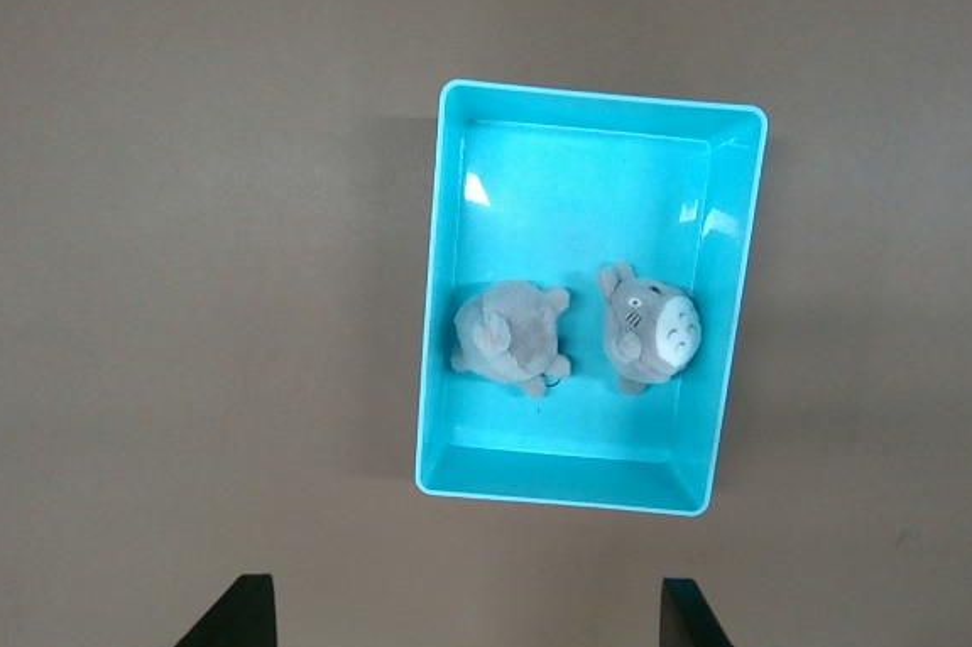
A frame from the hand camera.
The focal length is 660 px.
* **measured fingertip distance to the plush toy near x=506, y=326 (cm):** 38.7
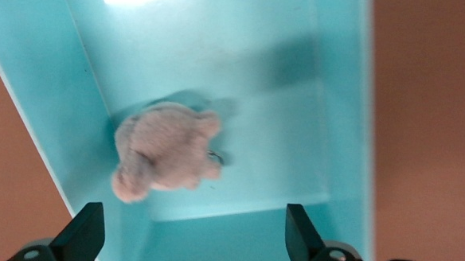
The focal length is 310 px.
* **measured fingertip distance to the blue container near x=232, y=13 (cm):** 18.4
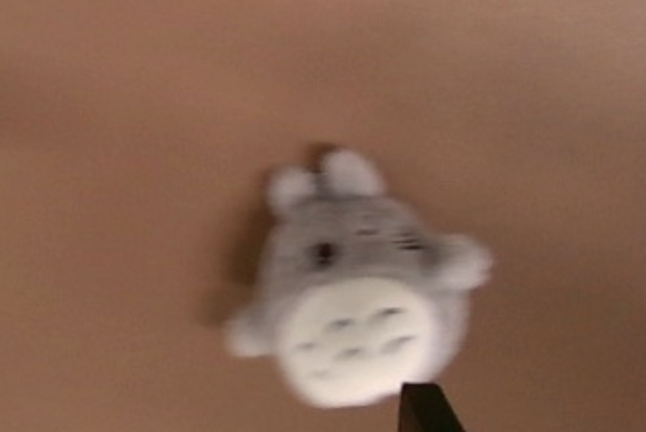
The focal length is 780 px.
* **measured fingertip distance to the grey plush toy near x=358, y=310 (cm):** 16.4
